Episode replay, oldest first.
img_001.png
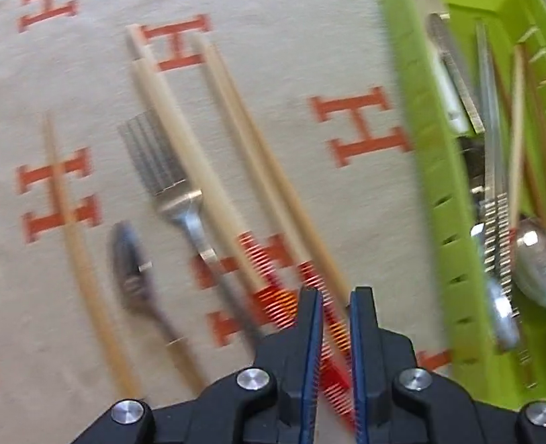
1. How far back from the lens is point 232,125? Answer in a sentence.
The distance between the lens and point 232,125 is 0.218 meters.
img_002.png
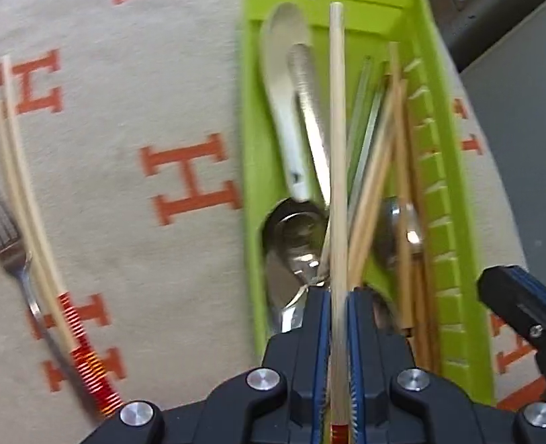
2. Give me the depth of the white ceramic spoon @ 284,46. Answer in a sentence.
The white ceramic spoon @ 284,46 appears at a camera distance of 0.232 meters.
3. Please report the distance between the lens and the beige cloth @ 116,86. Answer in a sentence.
From the lens, the beige cloth @ 116,86 is about 0.222 meters away.
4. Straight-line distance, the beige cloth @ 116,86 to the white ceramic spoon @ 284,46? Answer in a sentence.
Taking depth into account, the beige cloth @ 116,86 and the white ceramic spoon @ 284,46 are 0.104 meters apart.
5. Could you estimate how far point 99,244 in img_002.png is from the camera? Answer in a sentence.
Point 99,244 in img_002.png has a depth from the camera of 0.205 meters.
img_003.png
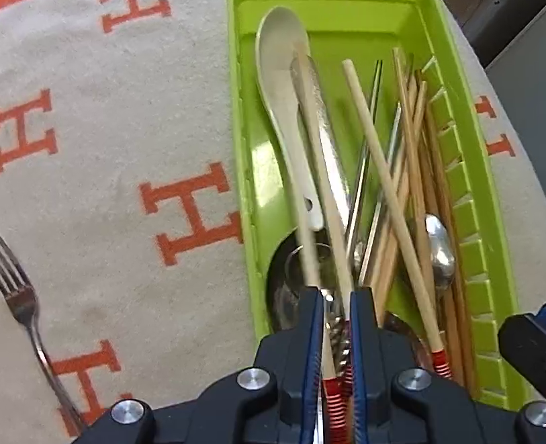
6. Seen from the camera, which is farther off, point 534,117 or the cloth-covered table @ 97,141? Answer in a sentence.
Of point 534,117 and the cloth-covered table @ 97,141, the one sitting further away is point 534,117.
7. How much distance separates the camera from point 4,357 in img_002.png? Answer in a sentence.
Point 4,357 in img_002.png appears at a camera distance of 0.183 meters.
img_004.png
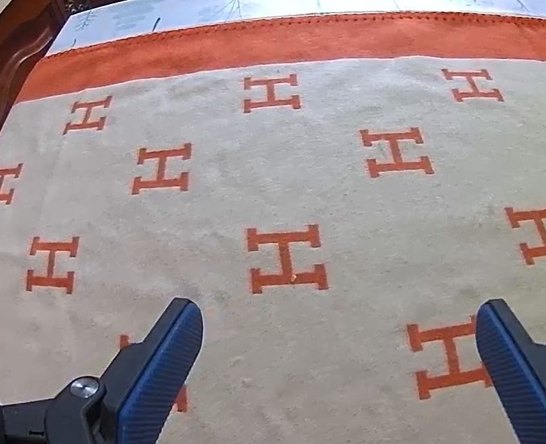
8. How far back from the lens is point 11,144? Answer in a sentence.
The camera sees point 11,144 at a depth of 0.347 meters.
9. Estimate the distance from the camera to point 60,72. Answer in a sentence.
Looking through the camera, point 60,72 is about 0.392 meters away.
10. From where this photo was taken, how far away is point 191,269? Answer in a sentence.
Relative to the camera, point 191,269 sits at a depth of 0.260 meters.
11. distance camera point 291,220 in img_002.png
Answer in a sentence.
Point 291,220 in img_002.png sits 0.213 meters from the camera.
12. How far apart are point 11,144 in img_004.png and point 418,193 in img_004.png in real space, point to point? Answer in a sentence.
The vector from point 11,144 in img_004.png to point 418,193 in img_004.png has a length of 0.375 meters.
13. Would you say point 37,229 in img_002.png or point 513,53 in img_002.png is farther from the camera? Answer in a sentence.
Of point 37,229 in img_002.png and point 513,53 in img_002.png, the one with the larger depth is point 513,53 in img_002.png.
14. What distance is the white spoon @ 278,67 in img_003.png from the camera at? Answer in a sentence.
The white spoon @ 278,67 in img_003.png is at a depth of 0.213 meters.
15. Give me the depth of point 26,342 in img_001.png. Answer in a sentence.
Judging by eye, point 26,342 in img_001.png is 0.181 meters from the camera.
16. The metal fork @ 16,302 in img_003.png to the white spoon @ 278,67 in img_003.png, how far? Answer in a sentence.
A straight line from the metal fork @ 16,302 in img_003.png to the white spoon @ 278,67 in img_003.png would be 0.193 meters long.
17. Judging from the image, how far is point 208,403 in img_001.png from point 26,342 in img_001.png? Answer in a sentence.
Going straight from point 208,403 in img_001.png to point 26,342 in img_001.png covers 0.158 meters.
